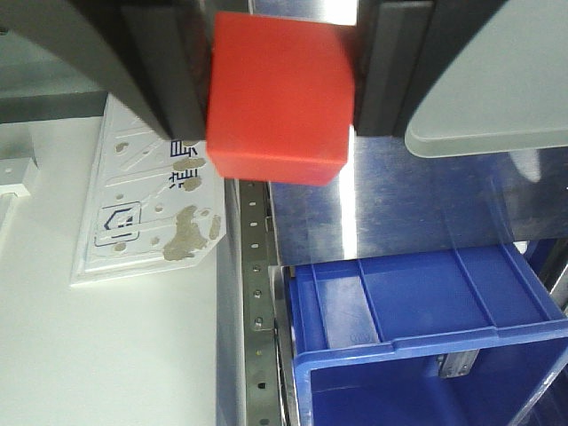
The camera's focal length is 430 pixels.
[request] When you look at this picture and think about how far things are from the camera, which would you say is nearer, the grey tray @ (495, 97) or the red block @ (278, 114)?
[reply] The red block
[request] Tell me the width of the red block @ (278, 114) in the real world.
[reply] 3.2 cm
